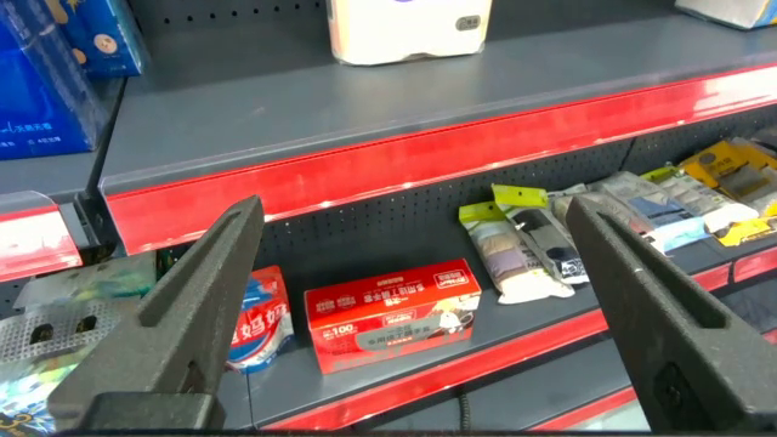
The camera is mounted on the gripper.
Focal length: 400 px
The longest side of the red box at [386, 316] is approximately 9.0 inches.
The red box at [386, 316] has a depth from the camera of 20.4 inches.
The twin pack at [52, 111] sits 9.8 inches from the camera.
